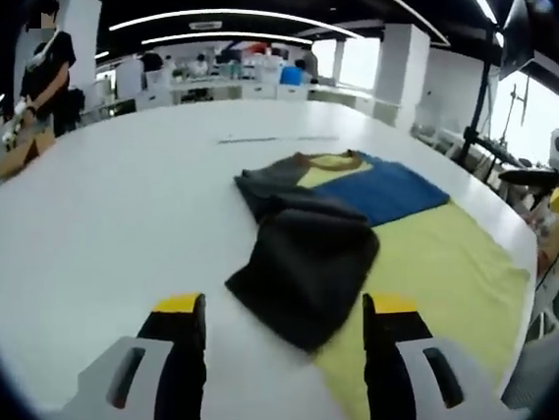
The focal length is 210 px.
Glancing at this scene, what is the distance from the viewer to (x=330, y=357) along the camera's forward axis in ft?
0.364

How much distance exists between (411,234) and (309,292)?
0.542 feet

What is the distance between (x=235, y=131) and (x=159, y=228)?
341 mm

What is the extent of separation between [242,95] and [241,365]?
2364 mm

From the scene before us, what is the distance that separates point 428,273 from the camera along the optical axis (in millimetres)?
169

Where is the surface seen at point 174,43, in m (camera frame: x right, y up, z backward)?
(-3.103, 4.832, -4.053)

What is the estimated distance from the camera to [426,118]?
3399 mm

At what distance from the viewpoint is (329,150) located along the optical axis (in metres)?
0.404

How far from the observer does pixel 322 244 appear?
166 mm

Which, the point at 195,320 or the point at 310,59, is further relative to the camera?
the point at 310,59

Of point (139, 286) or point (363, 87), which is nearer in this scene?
point (139, 286)

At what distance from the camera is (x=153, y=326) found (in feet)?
0.228

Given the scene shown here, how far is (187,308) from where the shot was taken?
8.7cm

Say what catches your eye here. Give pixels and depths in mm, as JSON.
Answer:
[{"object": "white tabletop", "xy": [107, 222], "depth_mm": 187}]

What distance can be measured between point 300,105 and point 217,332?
905 mm

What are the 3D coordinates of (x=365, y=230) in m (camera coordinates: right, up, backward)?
(0.082, -0.020, -0.187)

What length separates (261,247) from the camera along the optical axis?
0.505ft

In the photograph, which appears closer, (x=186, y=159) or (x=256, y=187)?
(x=256, y=187)
